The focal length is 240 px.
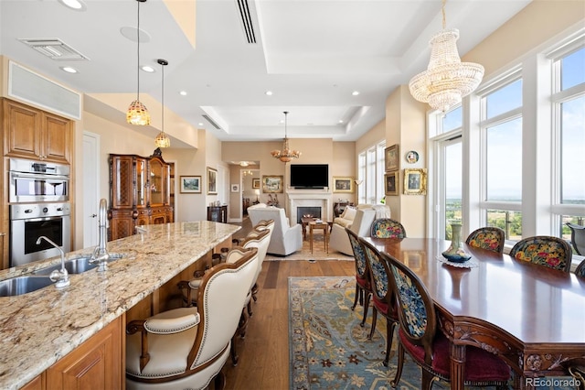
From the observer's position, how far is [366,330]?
2371 millimetres

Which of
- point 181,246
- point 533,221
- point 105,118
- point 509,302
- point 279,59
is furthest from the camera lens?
point 105,118

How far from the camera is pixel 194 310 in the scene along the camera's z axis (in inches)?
64.2

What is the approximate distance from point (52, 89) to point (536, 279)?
514cm

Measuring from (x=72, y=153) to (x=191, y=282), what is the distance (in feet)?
9.49

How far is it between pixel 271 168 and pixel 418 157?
5800mm

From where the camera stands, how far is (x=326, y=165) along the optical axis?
28.6 feet

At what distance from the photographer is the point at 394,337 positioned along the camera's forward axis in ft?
7.55

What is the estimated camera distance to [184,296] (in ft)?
6.64

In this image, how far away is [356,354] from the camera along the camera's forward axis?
80.0 inches

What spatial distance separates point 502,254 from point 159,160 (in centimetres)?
661

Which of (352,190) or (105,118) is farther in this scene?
(352,190)

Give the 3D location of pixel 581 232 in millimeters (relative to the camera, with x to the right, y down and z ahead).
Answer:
(2399, 307, 1993)

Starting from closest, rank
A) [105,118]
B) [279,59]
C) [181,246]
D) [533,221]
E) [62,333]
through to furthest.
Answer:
[62,333] < [181,246] < [533,221] < [279,59] < [105,118]

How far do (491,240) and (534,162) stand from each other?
0.93m

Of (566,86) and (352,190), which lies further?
(352,190)

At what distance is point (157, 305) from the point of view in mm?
1819

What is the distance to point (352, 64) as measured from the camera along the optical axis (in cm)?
390

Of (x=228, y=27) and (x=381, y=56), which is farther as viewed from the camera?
(x=381, y=56)

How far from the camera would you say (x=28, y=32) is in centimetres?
212

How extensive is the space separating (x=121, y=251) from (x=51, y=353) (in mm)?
1344

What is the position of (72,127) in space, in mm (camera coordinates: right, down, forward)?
(-3049, -932, 3334)

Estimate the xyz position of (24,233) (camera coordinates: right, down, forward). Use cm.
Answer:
(-308, 45, 276)
